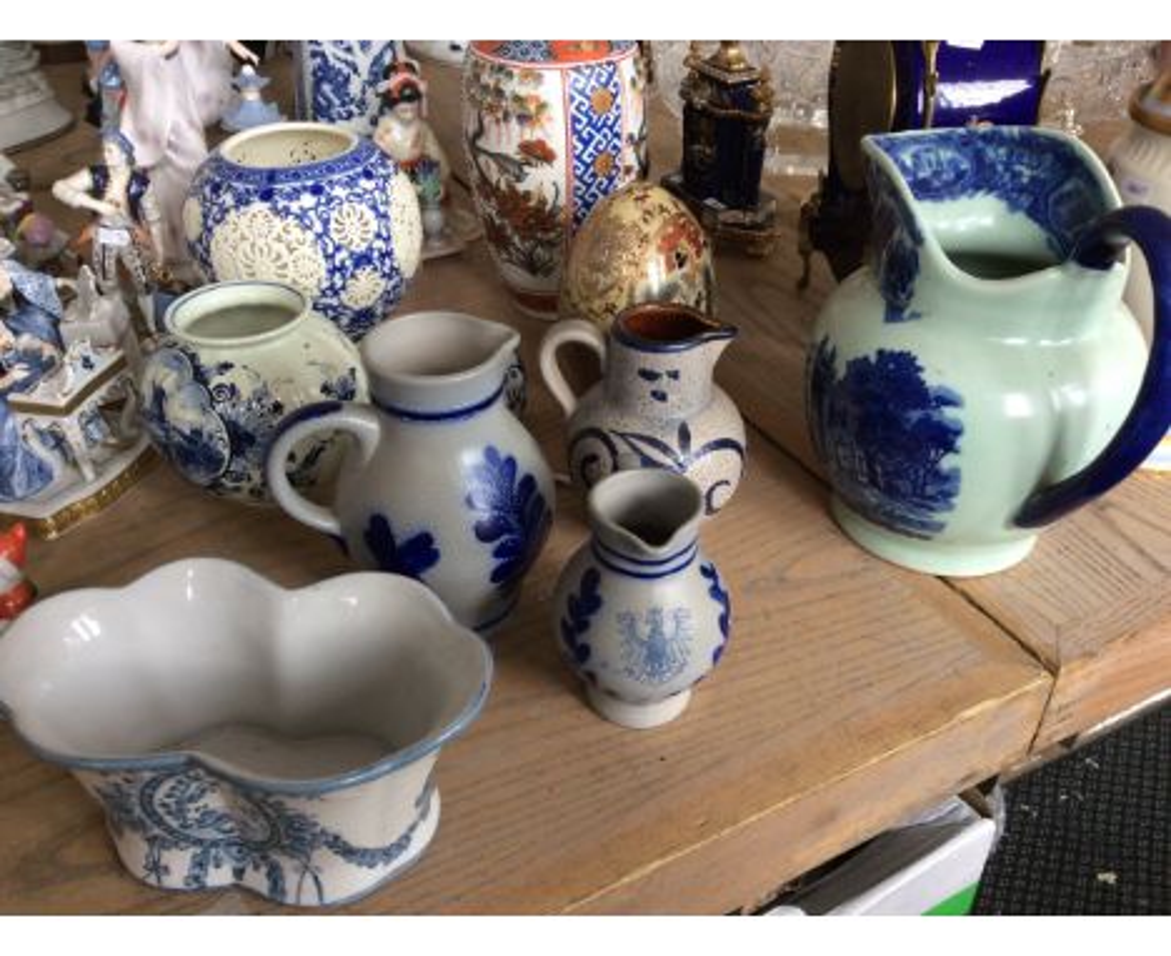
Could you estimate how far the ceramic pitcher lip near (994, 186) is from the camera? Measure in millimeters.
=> Its depth is about 986 mm.
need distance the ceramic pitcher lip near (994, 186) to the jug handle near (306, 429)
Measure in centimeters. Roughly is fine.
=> 40 cm or so.
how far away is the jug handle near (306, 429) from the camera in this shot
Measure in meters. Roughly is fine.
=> 0.92 m from the camera.
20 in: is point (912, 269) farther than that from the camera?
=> Yes
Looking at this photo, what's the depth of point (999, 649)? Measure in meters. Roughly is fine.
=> Approximately 0.96 m.
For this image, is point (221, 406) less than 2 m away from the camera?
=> Yes
